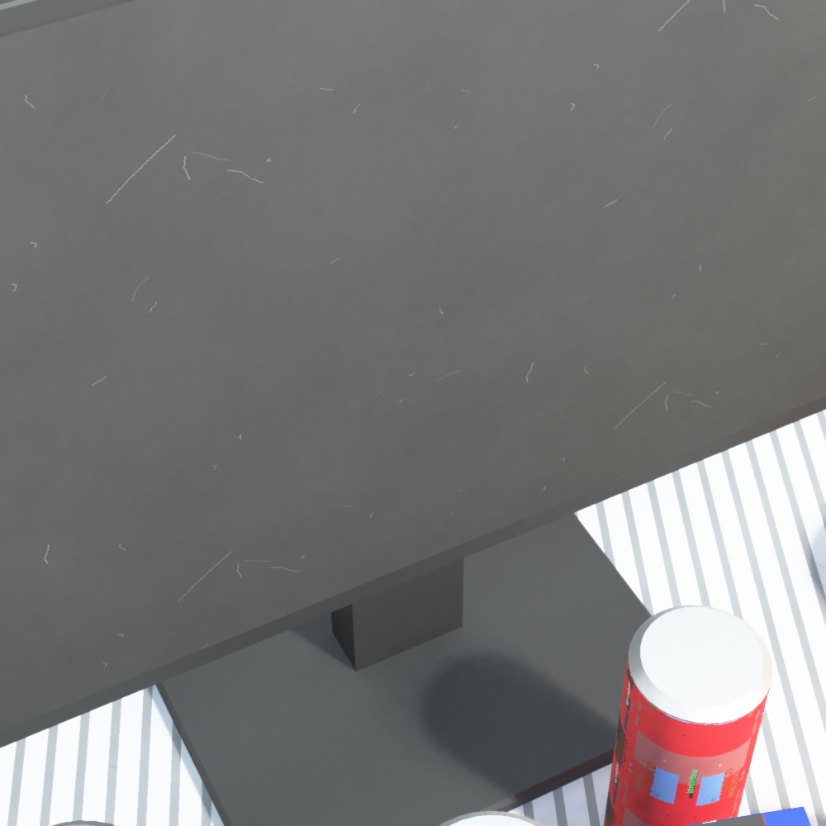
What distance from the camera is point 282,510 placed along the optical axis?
2.133 ft

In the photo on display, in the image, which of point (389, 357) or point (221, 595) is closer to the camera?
point (389, 357)

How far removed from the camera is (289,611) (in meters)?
0.696

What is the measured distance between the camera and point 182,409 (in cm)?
58.8

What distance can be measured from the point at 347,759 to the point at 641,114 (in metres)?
0.311

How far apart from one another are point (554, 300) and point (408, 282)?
2.80 inches

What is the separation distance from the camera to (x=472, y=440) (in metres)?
0.678

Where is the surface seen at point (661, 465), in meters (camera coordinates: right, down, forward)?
(0.111, 0.023, 0.756)

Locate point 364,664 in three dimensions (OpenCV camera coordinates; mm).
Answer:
(-22, 114, 767)

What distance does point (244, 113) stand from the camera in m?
0.515

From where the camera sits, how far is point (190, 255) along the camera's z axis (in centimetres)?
54.3

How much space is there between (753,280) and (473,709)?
0.226 m

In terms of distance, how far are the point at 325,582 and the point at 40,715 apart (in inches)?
4.91

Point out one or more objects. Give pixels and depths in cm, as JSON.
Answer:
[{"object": "can", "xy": [687, 719], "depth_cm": 60.7}]

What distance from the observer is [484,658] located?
30.41 inches

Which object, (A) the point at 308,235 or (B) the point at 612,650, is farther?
(B) the point at 612,650

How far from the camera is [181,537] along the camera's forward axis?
633 mm

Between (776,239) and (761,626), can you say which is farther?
(761,626)
